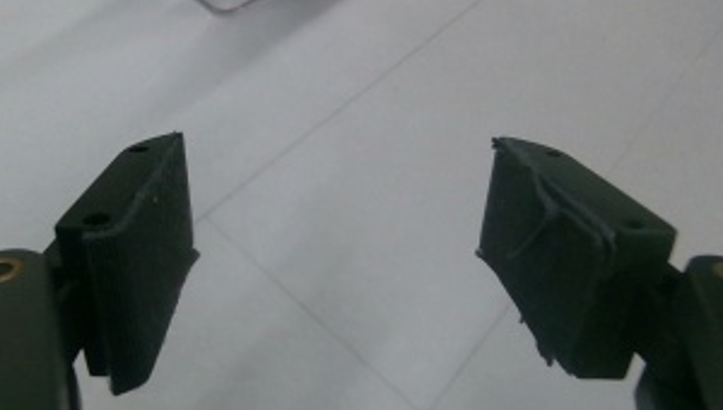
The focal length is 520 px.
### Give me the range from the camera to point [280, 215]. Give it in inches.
Estimated at 6.9 inches.

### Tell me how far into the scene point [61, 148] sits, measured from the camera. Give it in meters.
The depth is 0.176 meters.

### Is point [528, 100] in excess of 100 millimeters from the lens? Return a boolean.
True

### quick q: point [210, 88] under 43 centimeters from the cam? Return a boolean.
True

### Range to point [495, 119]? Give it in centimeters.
That's 21.7 centimeters.

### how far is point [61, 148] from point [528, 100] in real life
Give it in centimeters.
Approximately 18.4 centimeters.

